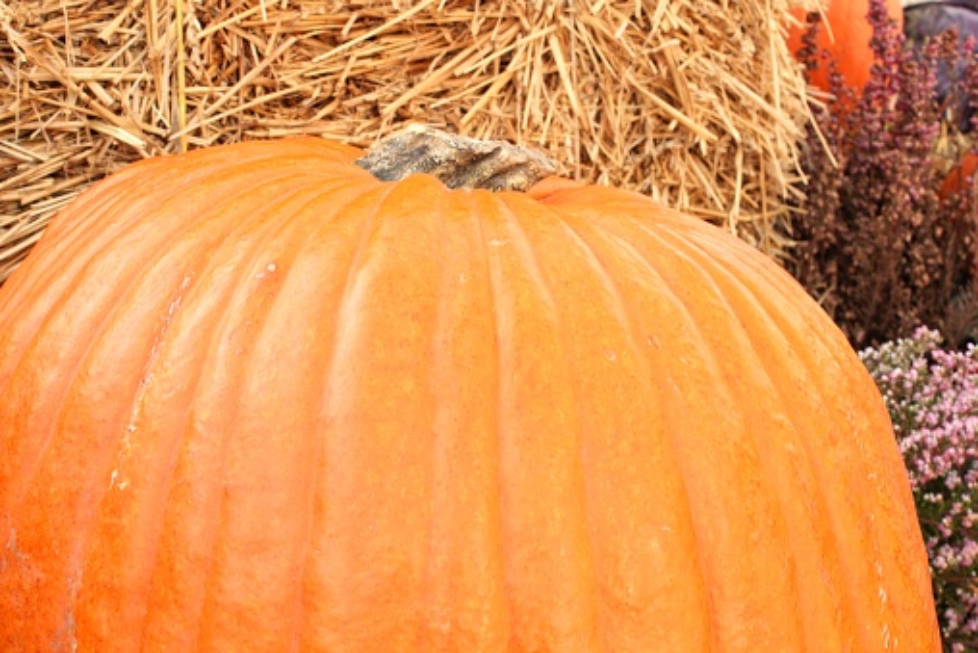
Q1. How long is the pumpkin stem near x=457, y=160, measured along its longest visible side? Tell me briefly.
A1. around 10.0 centimeters

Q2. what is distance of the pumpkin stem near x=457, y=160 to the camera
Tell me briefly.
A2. Roughly 88.0 centimeters from the viewpoint.

